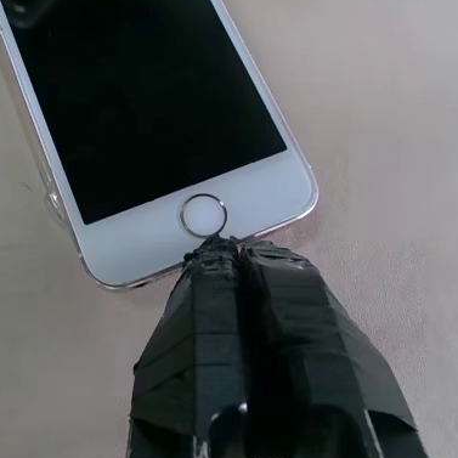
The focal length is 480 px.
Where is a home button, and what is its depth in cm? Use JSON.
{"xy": [202, 214], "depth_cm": 11.0}
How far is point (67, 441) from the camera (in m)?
0.103
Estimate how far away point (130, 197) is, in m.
0.109
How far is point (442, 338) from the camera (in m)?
0.114
